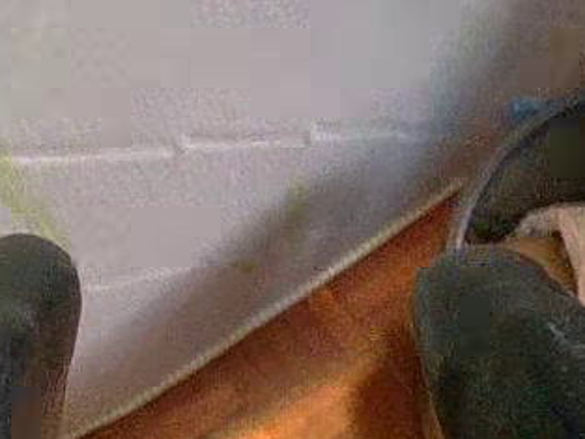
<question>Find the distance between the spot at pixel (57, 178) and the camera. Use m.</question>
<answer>0.312 meters</answer>
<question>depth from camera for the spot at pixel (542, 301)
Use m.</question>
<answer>0.081 meters</answer>
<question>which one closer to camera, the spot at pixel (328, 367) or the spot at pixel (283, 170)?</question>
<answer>The spot at pixel (283, 170)</answer>
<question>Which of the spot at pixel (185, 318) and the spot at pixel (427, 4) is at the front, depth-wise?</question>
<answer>The spot at pixel (427, 4)</answer>
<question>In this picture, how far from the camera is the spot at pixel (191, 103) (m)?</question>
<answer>0.337 meters</answer>
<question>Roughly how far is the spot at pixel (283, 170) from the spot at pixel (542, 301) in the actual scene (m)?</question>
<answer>0.387 meters</answer>
